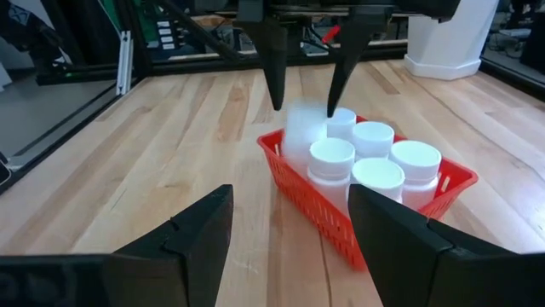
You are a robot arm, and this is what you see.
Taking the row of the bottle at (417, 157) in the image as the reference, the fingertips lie below it.
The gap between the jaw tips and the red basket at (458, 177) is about 169 millimeters.
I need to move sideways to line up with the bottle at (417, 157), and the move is 96 millimeters right.
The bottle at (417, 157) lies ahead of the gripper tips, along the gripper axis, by 92 millimeters.
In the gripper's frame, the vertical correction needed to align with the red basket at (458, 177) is 37 millimeters down.
